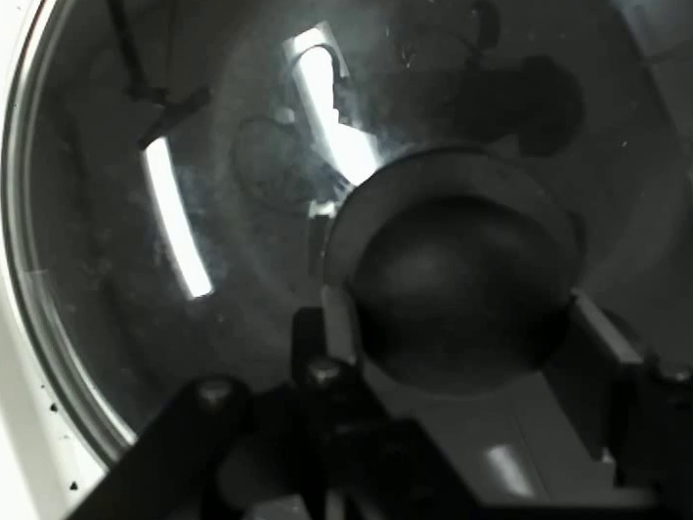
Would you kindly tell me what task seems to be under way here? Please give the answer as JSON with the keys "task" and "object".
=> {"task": "grasping by the knob, perhaps to lift or place it", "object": "glass lid"}
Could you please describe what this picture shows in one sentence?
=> A close-up view shows black gripper jaws around the dark, rounded knob of what looks like a glass lid with a shiny metal rim, with bright lights reflected in the glass.
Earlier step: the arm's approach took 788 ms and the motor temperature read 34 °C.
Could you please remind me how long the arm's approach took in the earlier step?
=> The arm's approach took 788 ms.
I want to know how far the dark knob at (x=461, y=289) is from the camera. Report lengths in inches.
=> 5.9 inches.
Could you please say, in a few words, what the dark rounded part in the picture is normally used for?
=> Holding and lifting a lid
